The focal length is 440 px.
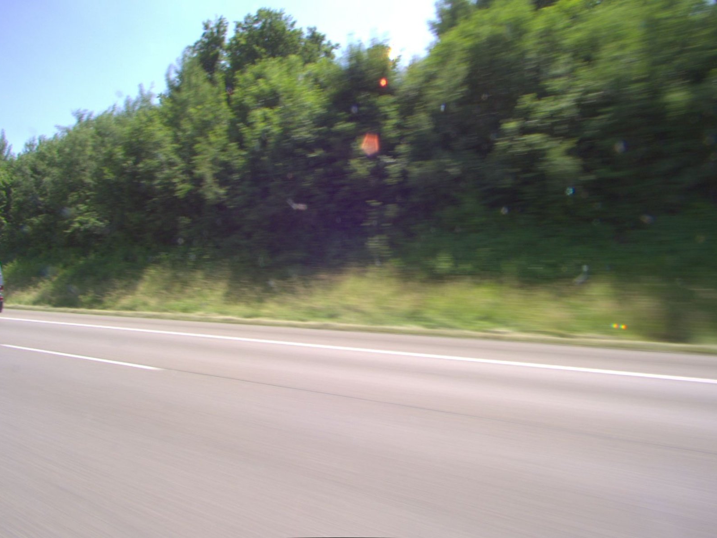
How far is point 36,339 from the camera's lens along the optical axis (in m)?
11.2

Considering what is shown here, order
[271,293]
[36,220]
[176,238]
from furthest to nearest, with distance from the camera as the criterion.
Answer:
[36,220], [176,238], [271,293]

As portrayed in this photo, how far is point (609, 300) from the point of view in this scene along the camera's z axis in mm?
14149

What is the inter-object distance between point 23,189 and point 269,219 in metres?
34.4

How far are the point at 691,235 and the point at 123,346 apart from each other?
18010 mm

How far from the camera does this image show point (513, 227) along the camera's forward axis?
20099 millimetres

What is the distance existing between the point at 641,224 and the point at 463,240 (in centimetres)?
659

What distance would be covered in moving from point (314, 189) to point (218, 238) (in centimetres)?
918

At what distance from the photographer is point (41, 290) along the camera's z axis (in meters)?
31.6

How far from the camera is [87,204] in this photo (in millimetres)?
37886

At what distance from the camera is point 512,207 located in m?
20.8

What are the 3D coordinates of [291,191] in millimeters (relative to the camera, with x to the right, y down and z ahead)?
(-3625, -4073, 23869)

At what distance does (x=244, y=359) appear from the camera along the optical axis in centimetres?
868

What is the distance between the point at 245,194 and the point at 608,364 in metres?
21.6

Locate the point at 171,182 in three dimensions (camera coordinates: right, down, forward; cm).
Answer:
(-1274, -569, 2955)

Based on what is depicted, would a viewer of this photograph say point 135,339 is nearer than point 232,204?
Yes

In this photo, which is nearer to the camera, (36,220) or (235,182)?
(235,182)

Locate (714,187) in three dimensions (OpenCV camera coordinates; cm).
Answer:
(1384, -303, 1782)

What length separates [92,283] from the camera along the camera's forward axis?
29.5 m

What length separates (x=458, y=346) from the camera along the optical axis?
35.3 ft

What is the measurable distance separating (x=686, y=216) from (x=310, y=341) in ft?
46.4

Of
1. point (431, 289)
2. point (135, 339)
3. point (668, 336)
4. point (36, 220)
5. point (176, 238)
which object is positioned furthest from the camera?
point (36, 220)

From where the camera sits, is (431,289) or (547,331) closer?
(547,331)
